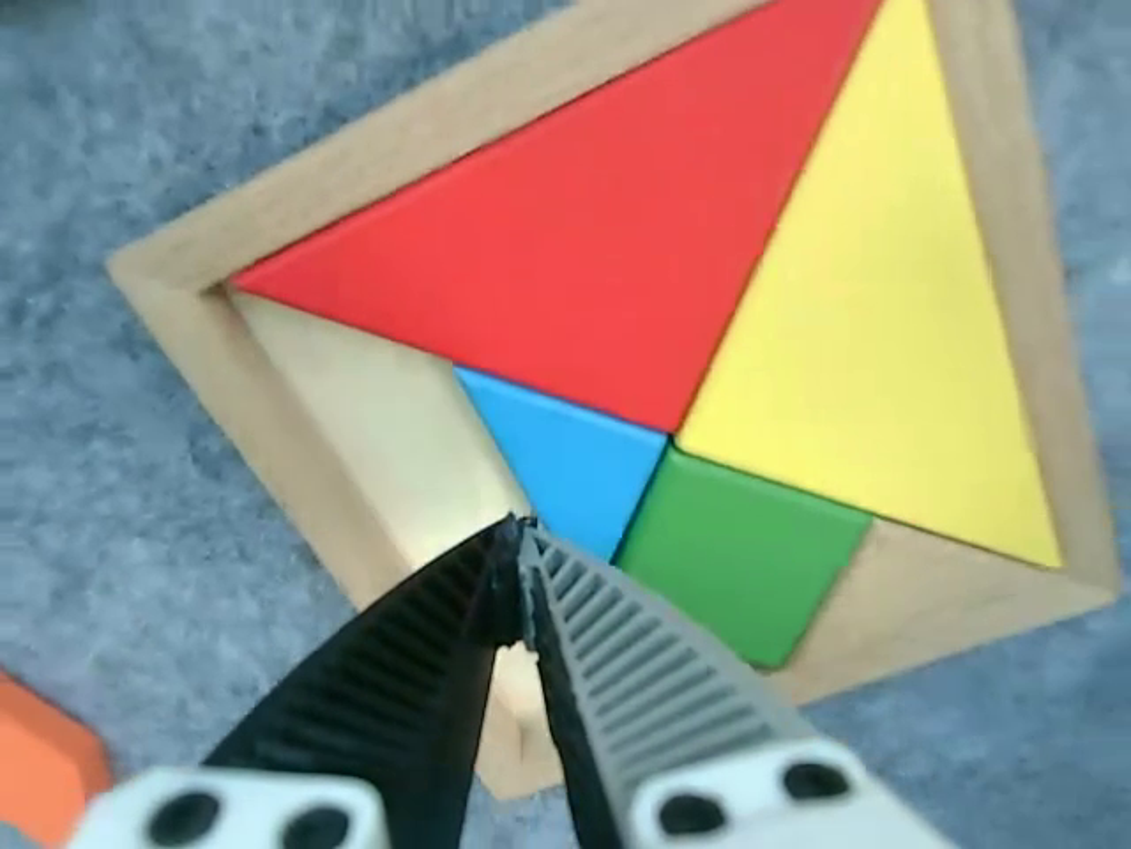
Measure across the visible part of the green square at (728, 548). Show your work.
Physical size ≈ 3.5 cm
Edge pixels: (640, 504), (825, 597)
Size in pixels = √((825 − 640)² + (597 − 504)²) = 207 px
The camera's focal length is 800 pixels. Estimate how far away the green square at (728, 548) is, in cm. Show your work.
Distance from the camera = focal length × physical size ÷ size in pixels = 800 × 3.5 ÷ 207 = 13.5 cm
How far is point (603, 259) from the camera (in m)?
0.110
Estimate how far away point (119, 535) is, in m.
0.144
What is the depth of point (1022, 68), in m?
0.098
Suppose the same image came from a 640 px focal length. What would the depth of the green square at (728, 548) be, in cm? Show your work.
Distance from the camera = focal length × physical size ÷ size in pixels = 640 × 3.5 ÷ 207 = 10.8 cm
